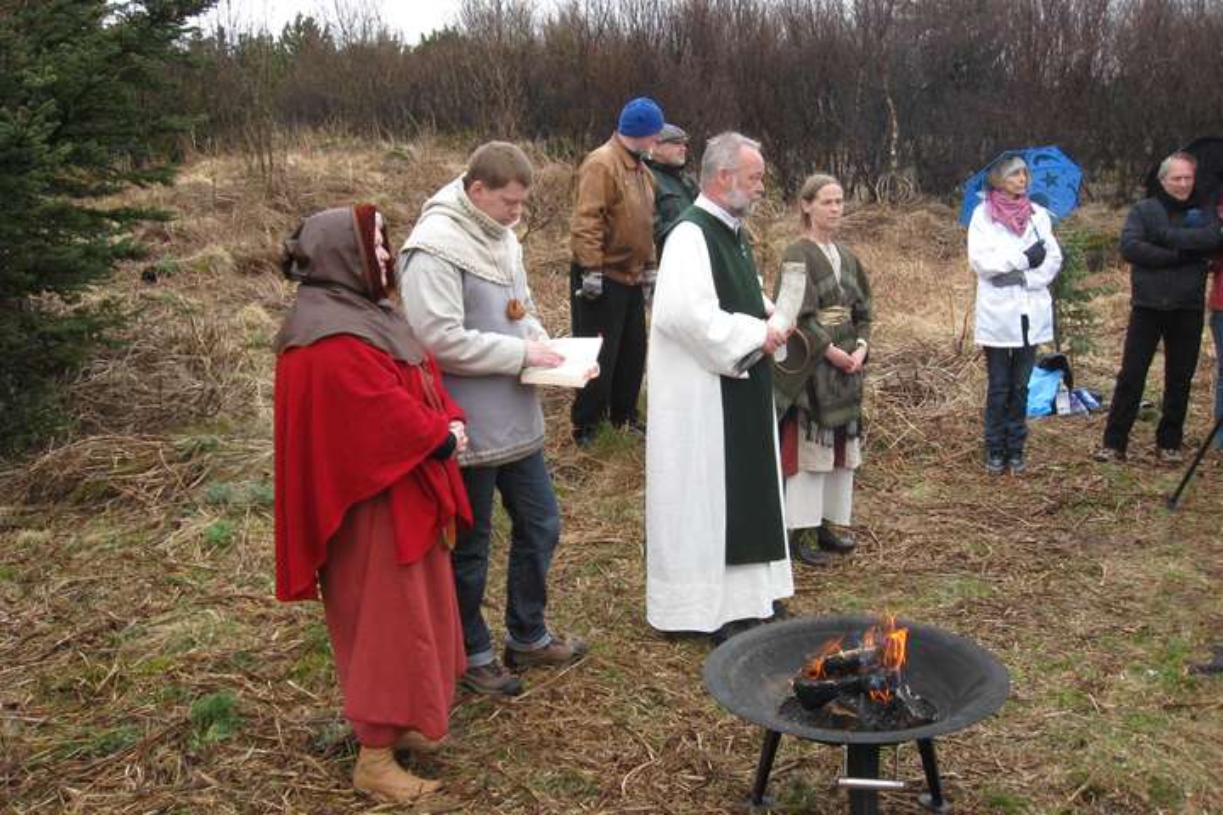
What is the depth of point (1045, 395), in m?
7.914
